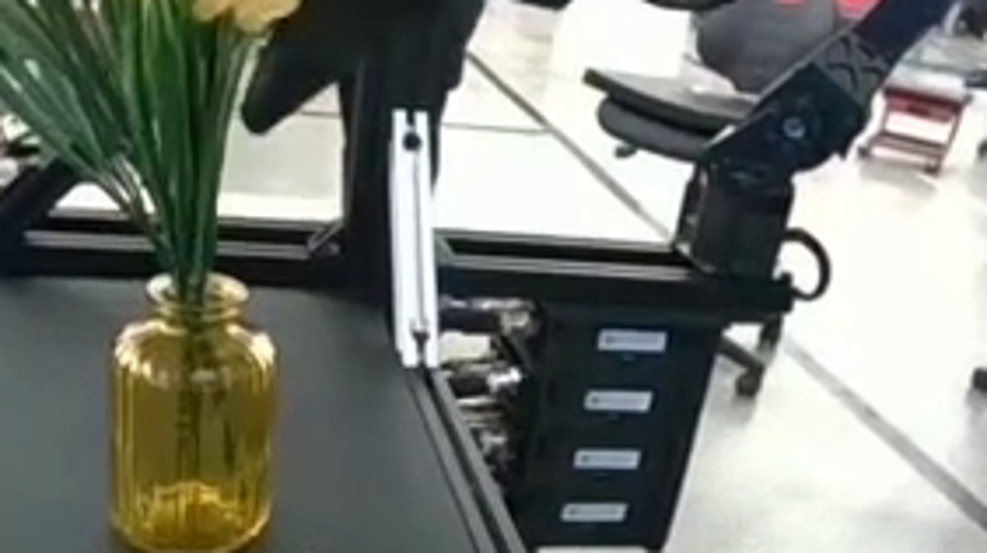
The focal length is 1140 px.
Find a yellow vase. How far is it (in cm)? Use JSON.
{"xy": [190, 358], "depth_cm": 39.5}
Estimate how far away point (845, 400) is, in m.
2.905
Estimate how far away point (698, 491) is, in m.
2.396
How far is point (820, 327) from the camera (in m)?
3.348
